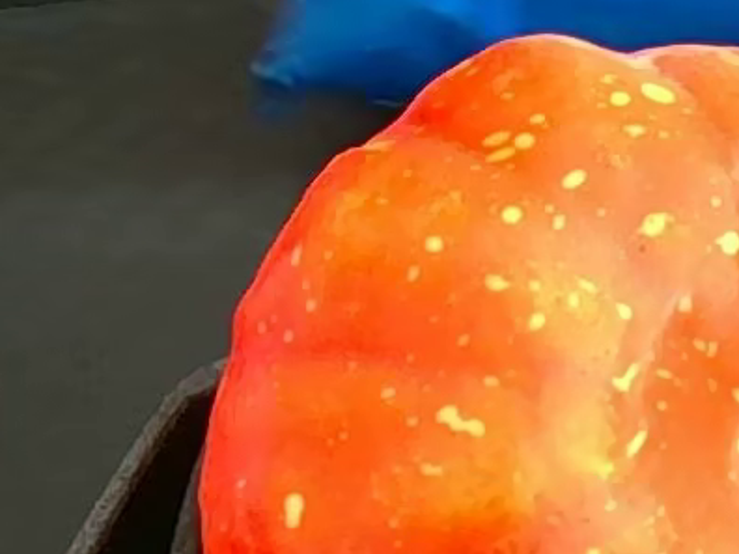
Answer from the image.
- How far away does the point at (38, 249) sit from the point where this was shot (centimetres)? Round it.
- around 24 centimetres
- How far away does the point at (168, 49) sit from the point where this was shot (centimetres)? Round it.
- around 26 centimetres
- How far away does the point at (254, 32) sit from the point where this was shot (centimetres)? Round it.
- around 26 centimetres
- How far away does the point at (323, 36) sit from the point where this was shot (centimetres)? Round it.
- around 22 centimetres
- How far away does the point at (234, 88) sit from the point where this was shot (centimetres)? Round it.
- around 26 centimetres
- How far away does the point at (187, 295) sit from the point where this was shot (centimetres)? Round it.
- around 23 centimetres
